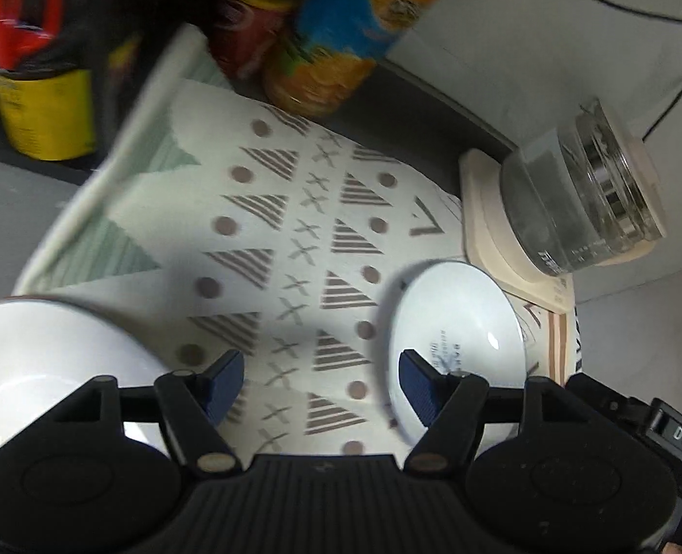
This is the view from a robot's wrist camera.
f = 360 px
As seen in the photo, which lies farther from the camera: the spot at (233,422) or the spot at (104,70)? Answer: The spot at (233,422)
For this photo, is the spot at (514,394) or the spot at (163,169) closer to the camera? Answer: The spot at (514,394)
What's the distance to the spot at (590,327) from the camera position in inches? Answer: About 35.4 in
